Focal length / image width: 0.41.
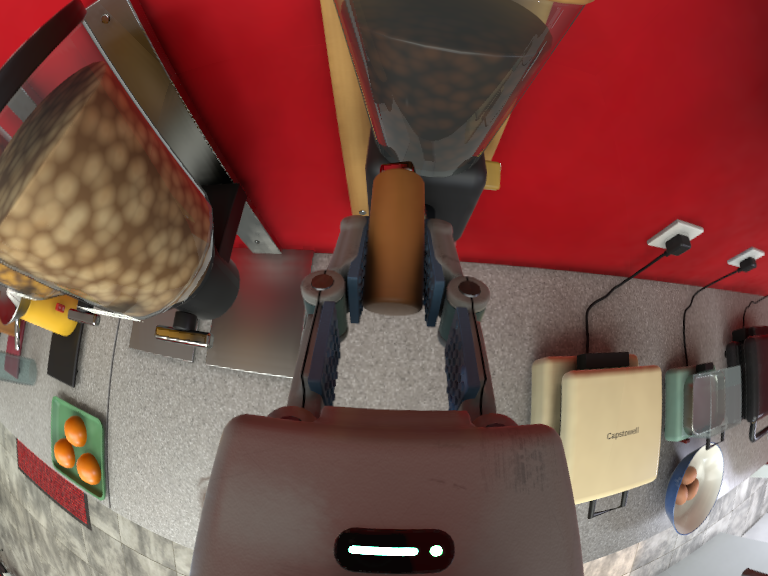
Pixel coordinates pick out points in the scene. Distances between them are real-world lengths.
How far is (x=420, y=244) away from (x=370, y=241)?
20mm

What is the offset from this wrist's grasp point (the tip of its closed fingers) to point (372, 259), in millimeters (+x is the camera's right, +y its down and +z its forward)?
(-9, 2, -15)

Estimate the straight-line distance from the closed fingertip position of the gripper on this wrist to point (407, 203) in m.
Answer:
0.02

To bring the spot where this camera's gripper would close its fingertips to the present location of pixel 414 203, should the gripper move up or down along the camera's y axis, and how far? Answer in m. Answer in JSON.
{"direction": "up", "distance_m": 0.022}

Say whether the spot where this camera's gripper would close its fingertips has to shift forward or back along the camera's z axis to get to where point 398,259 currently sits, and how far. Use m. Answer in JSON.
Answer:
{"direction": "back", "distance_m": 0.019}

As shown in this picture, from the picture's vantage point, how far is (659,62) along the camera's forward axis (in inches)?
5.35

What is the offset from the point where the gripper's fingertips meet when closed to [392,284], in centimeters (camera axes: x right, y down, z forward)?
(-0.2, 1.2, -2.2)

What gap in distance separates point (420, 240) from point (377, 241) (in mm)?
17

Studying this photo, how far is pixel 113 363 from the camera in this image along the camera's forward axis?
488 mm

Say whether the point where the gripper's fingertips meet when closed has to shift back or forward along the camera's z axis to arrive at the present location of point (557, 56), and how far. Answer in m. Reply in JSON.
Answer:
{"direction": "forward", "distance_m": 0.034}

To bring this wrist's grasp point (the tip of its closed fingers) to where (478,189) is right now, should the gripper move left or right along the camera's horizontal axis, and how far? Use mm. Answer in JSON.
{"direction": "right", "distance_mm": 55}

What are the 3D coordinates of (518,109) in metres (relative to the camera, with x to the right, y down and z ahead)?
(0.120, -0.160, 0.232)

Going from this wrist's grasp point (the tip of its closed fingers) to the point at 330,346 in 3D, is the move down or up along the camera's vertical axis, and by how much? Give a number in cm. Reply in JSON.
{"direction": "down", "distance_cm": 3.0}

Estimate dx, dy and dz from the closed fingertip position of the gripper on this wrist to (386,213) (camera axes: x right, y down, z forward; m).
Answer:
(-0.004, -0.017, -0.012)

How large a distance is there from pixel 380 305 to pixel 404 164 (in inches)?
2.58

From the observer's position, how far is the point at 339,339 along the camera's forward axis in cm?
11.1

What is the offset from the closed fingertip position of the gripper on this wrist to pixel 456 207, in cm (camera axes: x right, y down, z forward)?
(4.5, -4.2, 7.2)

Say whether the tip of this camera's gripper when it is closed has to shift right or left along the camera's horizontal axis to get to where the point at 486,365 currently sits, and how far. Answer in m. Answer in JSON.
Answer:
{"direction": "right", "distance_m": 0.026}

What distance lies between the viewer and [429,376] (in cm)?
49.7

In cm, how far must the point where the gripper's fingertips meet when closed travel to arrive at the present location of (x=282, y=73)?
20.4
